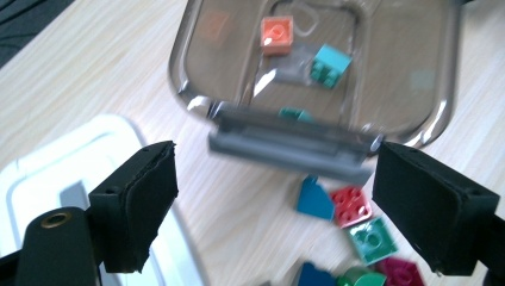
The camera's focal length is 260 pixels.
> If the photo is rotated 180 degrees, on which side of the teal block located at <368, 234> does the orange block located at <275, 25> appear, right or left?
Right.
> To find the teal block located at <368, 234> in the image after spotting the orange block located at <275, 25>, should I look left or right?
Right.
